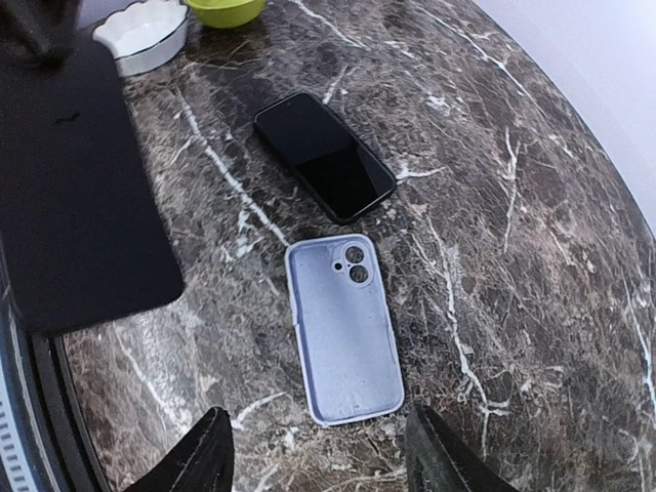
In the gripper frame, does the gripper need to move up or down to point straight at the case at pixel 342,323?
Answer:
down
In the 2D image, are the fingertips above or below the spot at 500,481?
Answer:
above
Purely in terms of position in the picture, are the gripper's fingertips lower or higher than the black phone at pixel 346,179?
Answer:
lower
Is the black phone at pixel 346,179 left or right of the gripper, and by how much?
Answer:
right by 2.5 centimetres
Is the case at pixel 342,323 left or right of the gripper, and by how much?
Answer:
right by 1.9 centimetres
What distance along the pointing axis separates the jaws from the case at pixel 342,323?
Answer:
16.3 centimetres
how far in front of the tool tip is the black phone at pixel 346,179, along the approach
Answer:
25.1 centimetres
